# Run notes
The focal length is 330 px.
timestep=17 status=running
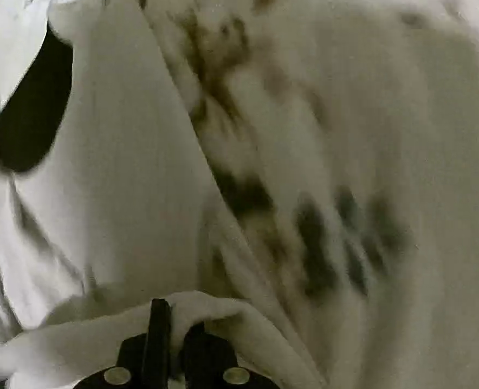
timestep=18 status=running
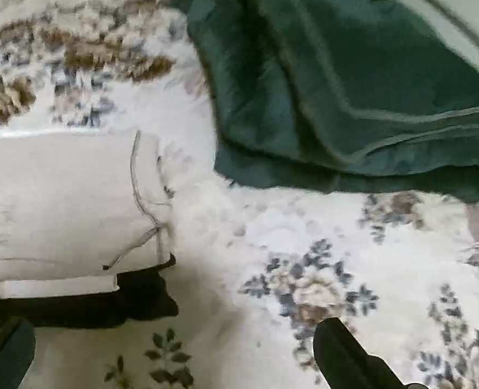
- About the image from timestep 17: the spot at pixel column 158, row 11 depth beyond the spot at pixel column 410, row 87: 2.6 inches
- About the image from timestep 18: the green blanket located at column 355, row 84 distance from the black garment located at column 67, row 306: 17.1 inches
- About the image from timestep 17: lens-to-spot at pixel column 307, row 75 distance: 7.2 inches
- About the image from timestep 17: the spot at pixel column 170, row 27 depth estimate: 8.7 inches
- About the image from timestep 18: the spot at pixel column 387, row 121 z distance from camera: 14.8 inches
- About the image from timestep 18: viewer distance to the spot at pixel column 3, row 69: 22.2 inches
